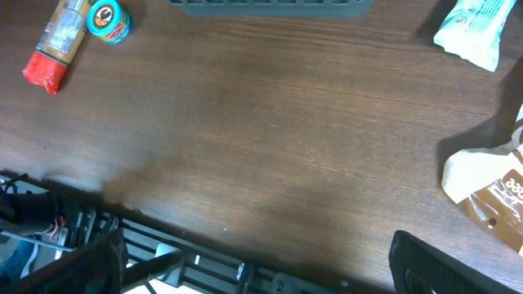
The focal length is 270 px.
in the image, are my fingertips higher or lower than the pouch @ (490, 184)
lower
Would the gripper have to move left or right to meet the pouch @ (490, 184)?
right
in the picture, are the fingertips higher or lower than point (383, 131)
lower
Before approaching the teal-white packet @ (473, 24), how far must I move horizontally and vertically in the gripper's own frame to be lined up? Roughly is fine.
24 centimeters right, 7 centimeters up
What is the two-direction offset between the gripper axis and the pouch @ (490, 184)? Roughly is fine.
24 centimeters right, 8 centimeters down
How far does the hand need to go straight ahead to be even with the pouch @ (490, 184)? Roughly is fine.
16 centimeters
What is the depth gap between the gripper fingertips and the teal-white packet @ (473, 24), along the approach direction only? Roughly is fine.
26 centimeters
